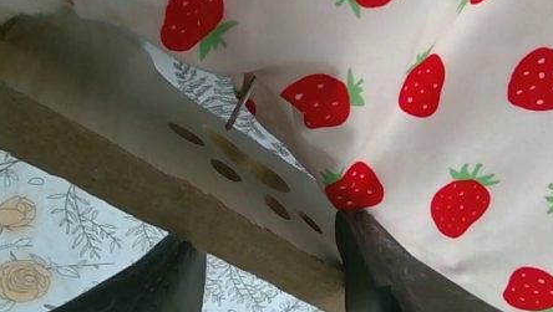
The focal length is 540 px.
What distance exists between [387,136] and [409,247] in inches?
1.36

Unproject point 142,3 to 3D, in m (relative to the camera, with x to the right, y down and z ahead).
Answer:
(-0.023, -0.027, 0.094)

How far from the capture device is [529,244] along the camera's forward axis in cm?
15.0

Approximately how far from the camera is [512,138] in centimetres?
14.2

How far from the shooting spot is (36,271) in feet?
0.909

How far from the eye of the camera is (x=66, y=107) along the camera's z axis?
9.8cm

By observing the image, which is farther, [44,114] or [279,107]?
[279,107]

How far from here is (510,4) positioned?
0.136 meters

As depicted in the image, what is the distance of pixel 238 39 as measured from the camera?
108 mm

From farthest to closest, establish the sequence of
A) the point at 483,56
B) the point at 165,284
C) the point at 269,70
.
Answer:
1. the point at 483,56
2. the point at 269,70
3. the point at 165,284

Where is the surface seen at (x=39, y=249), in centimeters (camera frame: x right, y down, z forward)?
(-12.0, 4.7, 27.3)

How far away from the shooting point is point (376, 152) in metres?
0.136

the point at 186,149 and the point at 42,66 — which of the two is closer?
the point at 42,66

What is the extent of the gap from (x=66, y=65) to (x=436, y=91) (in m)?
0.088

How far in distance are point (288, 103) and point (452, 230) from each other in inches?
2.51

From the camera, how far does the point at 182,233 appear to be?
11.7 centimetres

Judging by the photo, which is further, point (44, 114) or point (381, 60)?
point (381, 60)

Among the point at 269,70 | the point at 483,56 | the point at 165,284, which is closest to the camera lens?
the point at 165,284

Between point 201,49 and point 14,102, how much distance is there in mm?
36

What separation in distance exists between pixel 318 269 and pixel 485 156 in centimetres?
5.5

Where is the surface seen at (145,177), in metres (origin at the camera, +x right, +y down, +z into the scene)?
(-0.026, 0.004, 0.107)

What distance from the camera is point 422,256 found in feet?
0.494

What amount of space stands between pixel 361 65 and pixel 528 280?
0.284 ft
